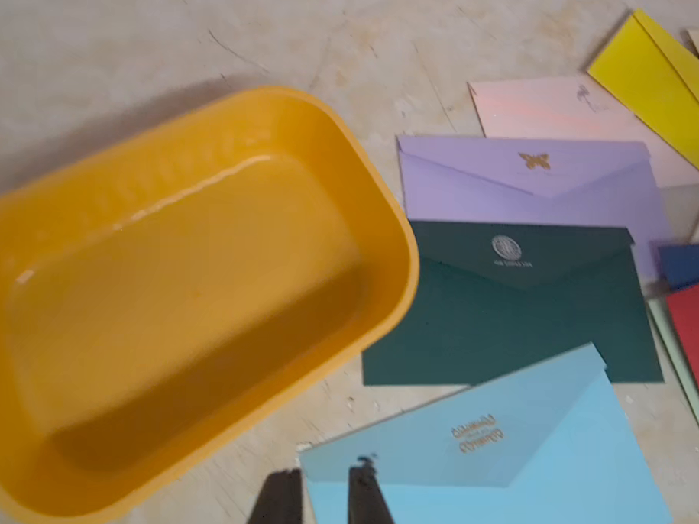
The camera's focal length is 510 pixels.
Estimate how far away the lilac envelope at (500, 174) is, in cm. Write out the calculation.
True span ≈ 23.0 cm
Edges: (398, 148), (666, 217)
Apparent span = √((666 - 398)² + (217 - 148)²) = 277 px
Distance = focal length × true span / apparent span = 510 × 23.0 / 277 = 42.3 cm
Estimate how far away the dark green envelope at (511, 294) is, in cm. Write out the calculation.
True span ≈ 10.2 cm
Edges: (511, 224), (512, 371)
Apparent span = √((512 - 511)² + (371 - 224)²) = 147 px
Distance = focal length × true span / apparent span = 510 × 10.2 / 147 = 35.4 cm
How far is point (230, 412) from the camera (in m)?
0.299
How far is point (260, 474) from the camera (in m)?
0.304
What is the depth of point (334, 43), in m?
0.435
